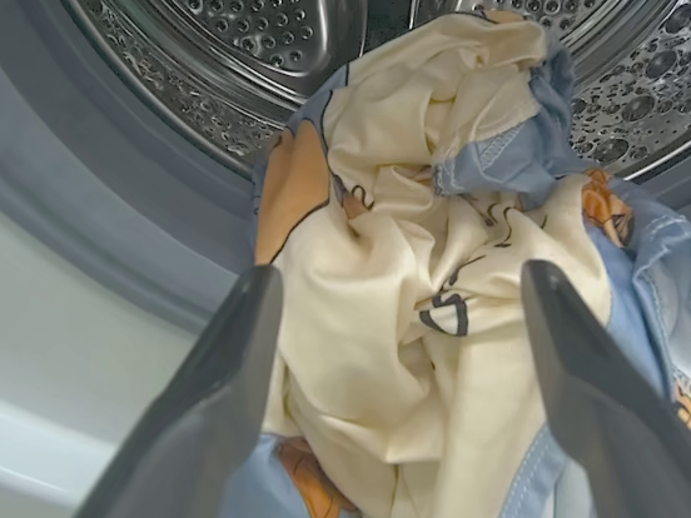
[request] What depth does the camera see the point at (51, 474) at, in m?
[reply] 0.185 m.
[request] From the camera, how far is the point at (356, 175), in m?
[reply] 0.172 m.
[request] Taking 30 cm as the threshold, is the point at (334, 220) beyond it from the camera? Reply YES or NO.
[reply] NO.
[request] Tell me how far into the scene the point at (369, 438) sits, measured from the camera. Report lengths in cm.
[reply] 16.5 cm.
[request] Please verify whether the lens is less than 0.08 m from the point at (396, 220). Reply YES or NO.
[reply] NO.
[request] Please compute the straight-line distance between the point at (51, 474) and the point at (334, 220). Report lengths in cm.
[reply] 10.8 cm.
